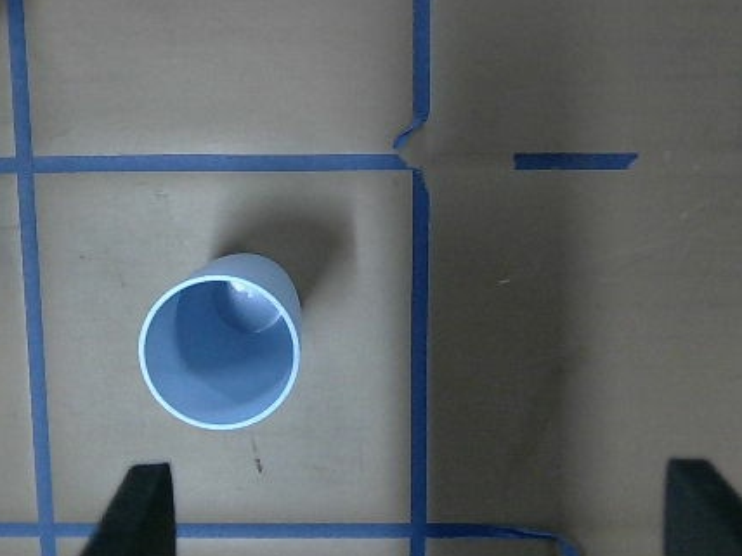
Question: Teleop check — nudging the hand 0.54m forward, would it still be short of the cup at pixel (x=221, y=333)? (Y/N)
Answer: N

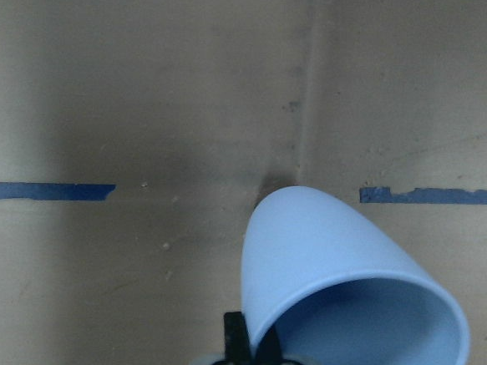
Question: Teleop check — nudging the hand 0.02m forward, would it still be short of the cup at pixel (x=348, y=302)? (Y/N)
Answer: Y

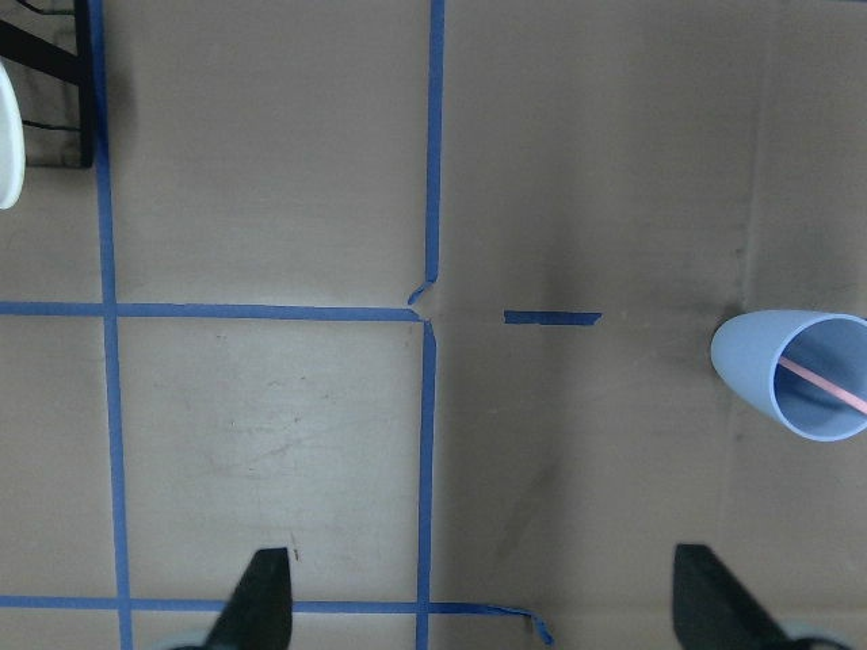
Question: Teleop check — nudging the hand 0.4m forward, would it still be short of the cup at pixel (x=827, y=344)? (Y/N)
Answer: N

